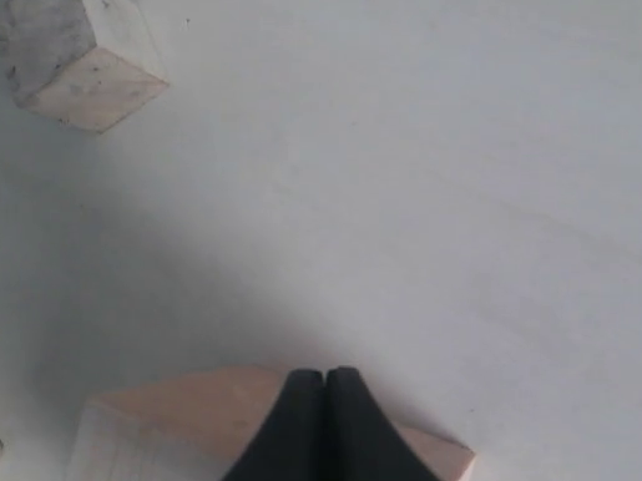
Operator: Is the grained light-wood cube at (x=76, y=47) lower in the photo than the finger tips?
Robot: no
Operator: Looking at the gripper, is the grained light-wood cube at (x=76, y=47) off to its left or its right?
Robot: left
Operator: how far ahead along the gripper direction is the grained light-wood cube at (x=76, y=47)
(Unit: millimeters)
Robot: 119
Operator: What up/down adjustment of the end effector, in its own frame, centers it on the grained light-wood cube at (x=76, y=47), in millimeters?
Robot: 63 up
